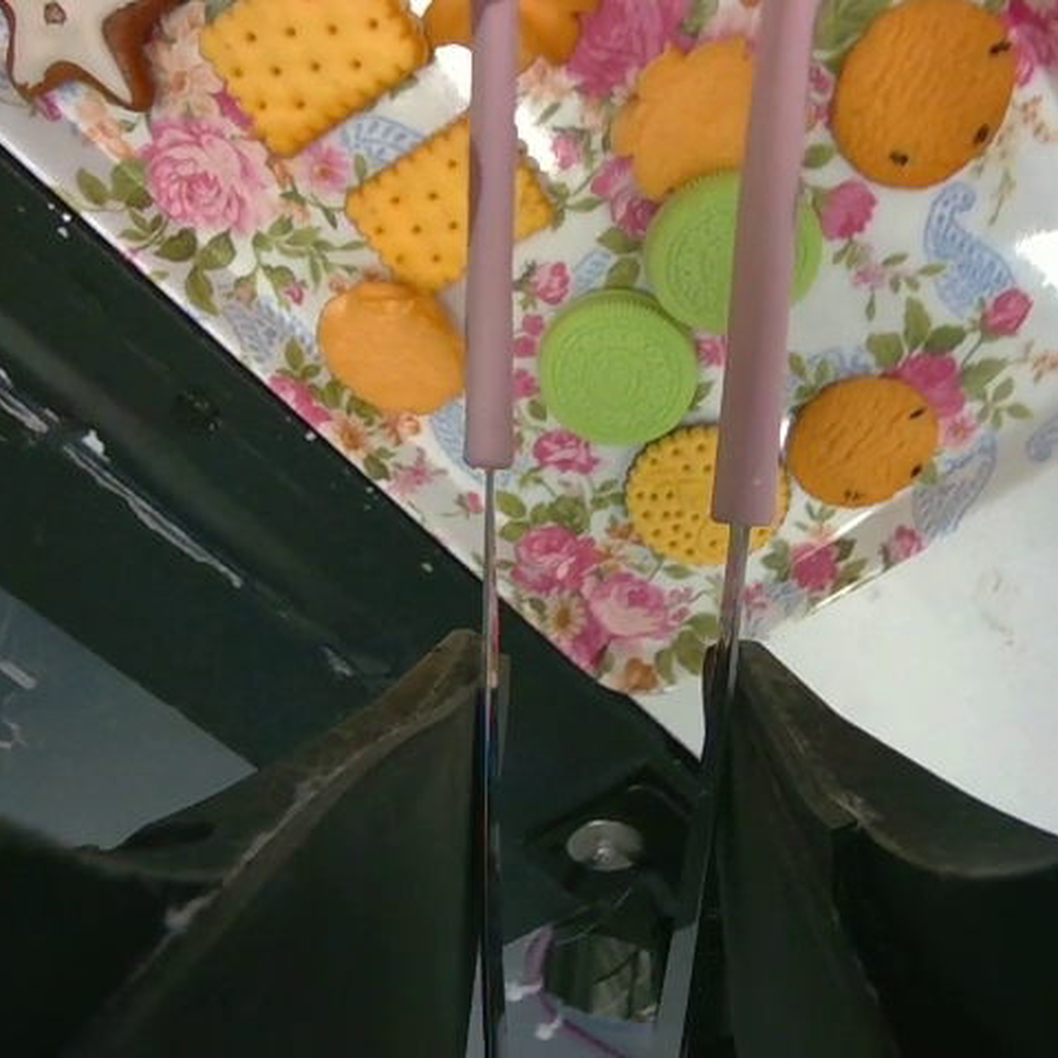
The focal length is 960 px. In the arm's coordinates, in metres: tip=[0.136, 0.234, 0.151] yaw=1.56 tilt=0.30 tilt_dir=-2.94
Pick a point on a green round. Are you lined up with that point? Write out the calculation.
Green round: at (618, 362)
Where the gripper would land: (639, 331)
Error right in the picture ~ -0.006 m
Error up in the picture ~ -0.009 m
Picture right, in the arm's axes = (cos(yaw), sin(yaw)) = (cos(1.56), sin(1.56)) = (0.011, 1.000)
Picture up, in the arm's axes = (-sin(yaw), cos(yaw)) = (-1.000, 0.011)
Move = error right * picture right + error up * picture up = -0.006 * (0.011, 1.000) + (-0.009) * (-1.000, 0.011) = (0.009, -0.006) m
New position = tip + move = (0.136, 0.234) + (0.009, -0.006) = (0.145, 0.228) m
Distance to move = sqrt(0.009**2 + (-0.006)**2) = 0.011 m
Lined up (within 0.02 m)? 0.011 < 0.02, so yes
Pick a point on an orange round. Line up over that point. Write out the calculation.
Orange round: at (929, 67)
Where the gripper would land: (639, 331)
Error right in the picture ~ 0.066 m
Error up in the picture ~ 0.067 m
Picture right, in the arm's axes = (cos(yaw), sin(yaw)) = (cos(1.56), sin(1.56)) = (0.011, 1.000)
Picture up, in the arm's axes = (-sin(yaw), cos(yaw)) = (-1.000, 0.011)
Move = error right * picture right + error up * picture up = 0.066 * (0.011, 1.000) + 0.067 * (-1.000, 0.011) = (-0.066, 0.067) m
New position = tip + move = (0.136, 0.234) + (-0.066, 0.067) = (0.070, 0.301) m
Distance to move = sqrt((-0.066)**2 + 0.067**2) = 0.094 m
Lined up already (within 0.02 m)? 0.094 >= 0.02, so no
